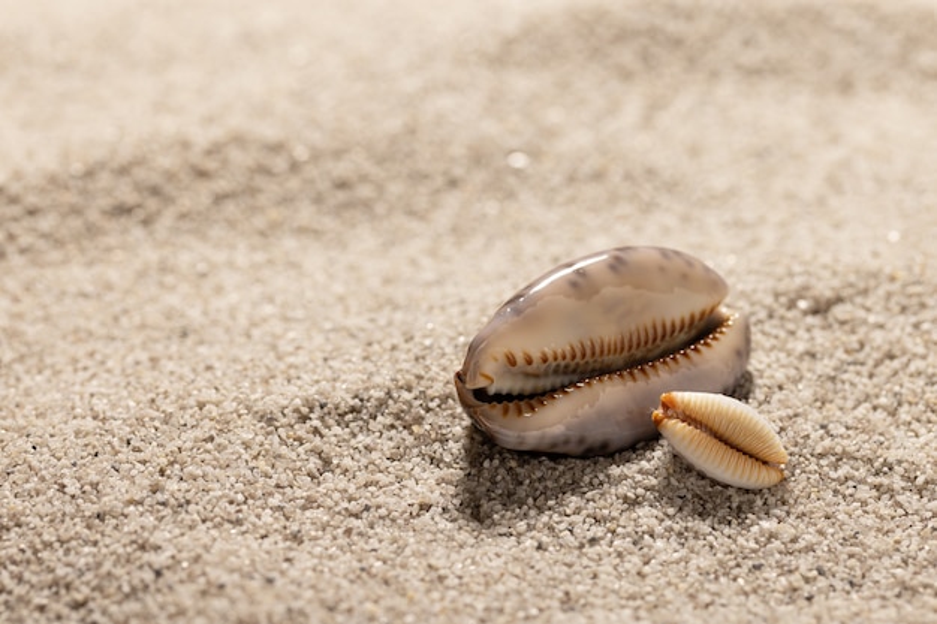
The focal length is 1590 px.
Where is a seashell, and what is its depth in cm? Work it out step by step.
Location: (599, 352)
Edge pixels: (461, 403), (728, 289)
Apparent size = sqrt((728 - 461)**2 + (403 - 289)**2) = 290 px
Physical size ~ 4.2 cm
Depth = focal length * physical size / apparent size = 1590 * 4.2 / 290 = 23.0 cm
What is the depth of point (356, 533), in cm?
22.0
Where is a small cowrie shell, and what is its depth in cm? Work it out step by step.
Location: (722, 439)
Edge pixels: (660, 403), (783, 473)
Apparent size = sqrt((783 - 660)**2 + (473 - 403)**2) = 142 px
Physical size ~ 2.0 cm
Depth = focal length * physical size / apparent size = 1590 * 2.0 / 142 = 22.4 cm
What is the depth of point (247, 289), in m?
0.285
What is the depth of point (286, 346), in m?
0.260
